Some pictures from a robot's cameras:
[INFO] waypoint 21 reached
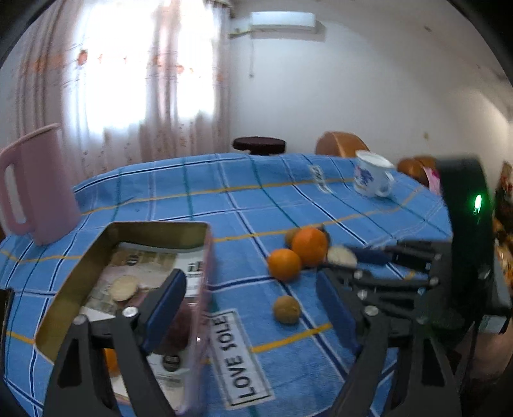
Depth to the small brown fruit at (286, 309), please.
Approximately 6.2in

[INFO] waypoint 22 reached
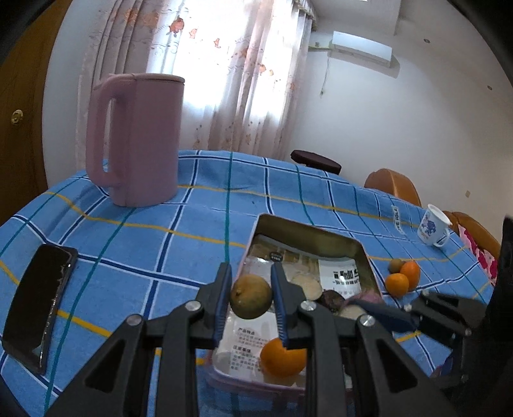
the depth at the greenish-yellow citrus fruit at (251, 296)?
Approximately 3.9in

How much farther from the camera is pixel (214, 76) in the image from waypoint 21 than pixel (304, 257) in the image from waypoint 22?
58.8in

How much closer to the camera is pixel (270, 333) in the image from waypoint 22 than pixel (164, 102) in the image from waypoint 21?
40.3in

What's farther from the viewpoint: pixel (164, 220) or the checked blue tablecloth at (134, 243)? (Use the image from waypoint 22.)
Pixel (164, 220)

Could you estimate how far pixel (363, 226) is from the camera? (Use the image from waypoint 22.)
Approximately 15.2in

